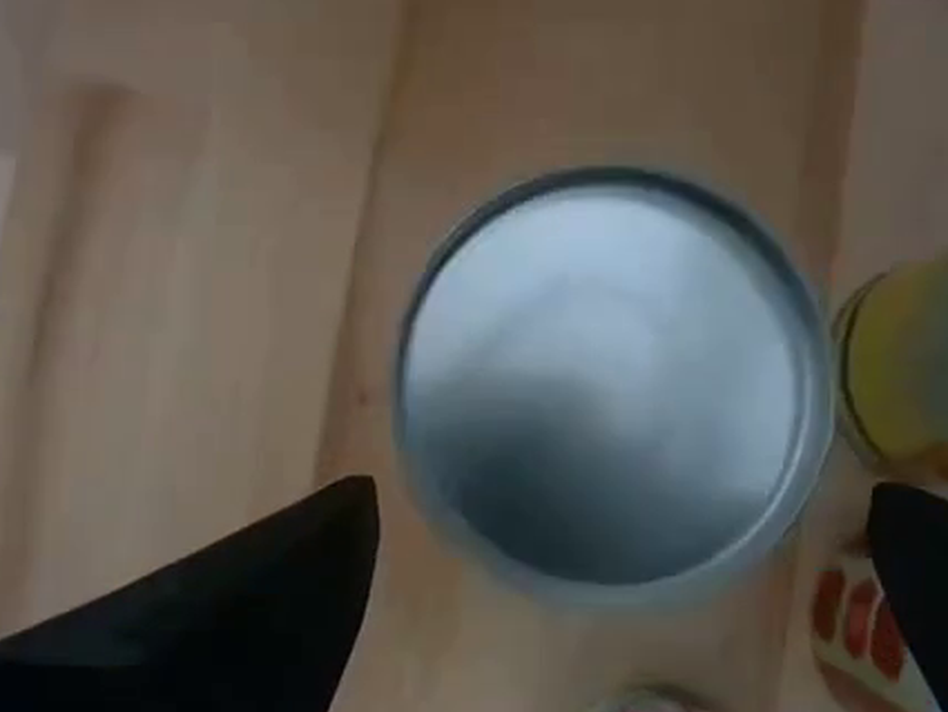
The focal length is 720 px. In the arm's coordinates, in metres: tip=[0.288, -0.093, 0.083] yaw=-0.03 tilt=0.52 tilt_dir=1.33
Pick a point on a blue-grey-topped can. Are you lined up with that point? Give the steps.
Blue-grey-topped can: at (616, 364)
Spot straight below the gripper: (628, 520)
Offset right in the picture: about -0.002 m
Offset up in the picture: about 0.025 m
Picture right, in the arm's axes = (cos(yaw), sin(yaw)) = (cos(-0.03), sin(-0.03)) = (1.000, -0.030)
Picture up, in the arm's axes = (-sin(yaw), cos(yaw)) = (0.030, 1.000)
Move = offset right * picture right + offset up * picture up = -0.002 * (1.000, -0.030) + 0.025 * (0.030, 1.000) = (-0.001, 0.025) m
Target = tip + move = (0.288, -0.093) + (-0.001, 0.025) = (0.287, -0.068) m
Length of the move = sqrt((-0.001)^2 + 0.025^2) = 0.025 m
Lined up (within 0.02 m)? 0.025 >= 0.02, so no
